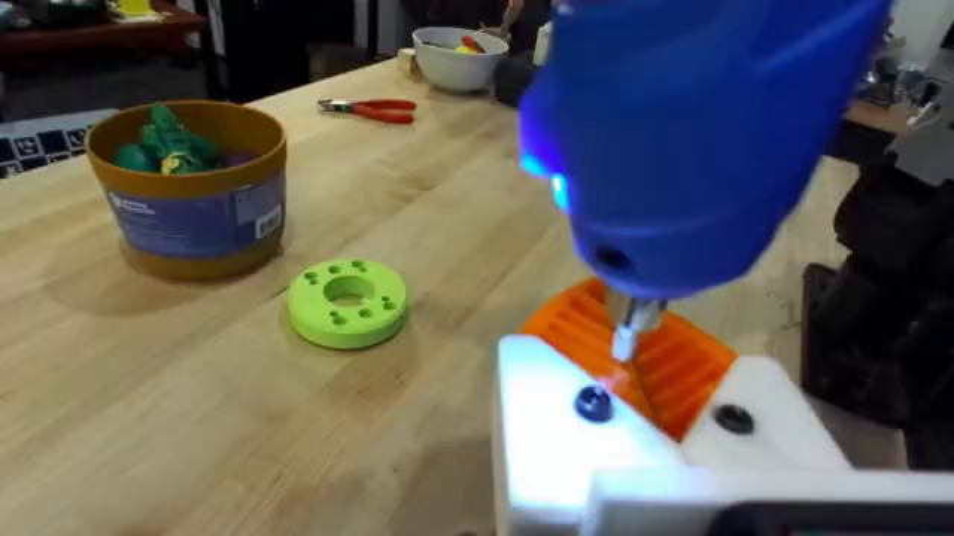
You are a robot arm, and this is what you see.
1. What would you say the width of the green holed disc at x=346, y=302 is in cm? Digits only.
8.7
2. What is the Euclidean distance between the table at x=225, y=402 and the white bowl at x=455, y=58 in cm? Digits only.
62.5
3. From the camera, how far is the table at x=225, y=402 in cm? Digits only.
33.7
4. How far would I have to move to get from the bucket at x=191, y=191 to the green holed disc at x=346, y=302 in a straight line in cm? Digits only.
13.2
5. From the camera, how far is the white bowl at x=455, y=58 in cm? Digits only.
80.2
